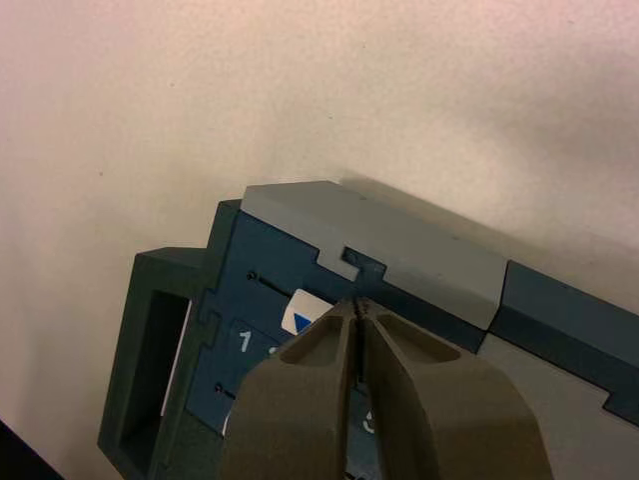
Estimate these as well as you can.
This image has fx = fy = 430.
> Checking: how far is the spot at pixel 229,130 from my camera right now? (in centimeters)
26.7 centimeters.
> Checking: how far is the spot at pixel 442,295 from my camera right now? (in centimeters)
13.7 centimeters.
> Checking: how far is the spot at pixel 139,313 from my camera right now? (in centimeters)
20.0 centimeters.
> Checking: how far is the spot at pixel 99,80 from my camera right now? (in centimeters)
30.9 centimeters.
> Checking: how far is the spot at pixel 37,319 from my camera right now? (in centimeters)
38.8 centimeters.
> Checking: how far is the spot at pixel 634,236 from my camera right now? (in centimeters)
18.2 centimeters.
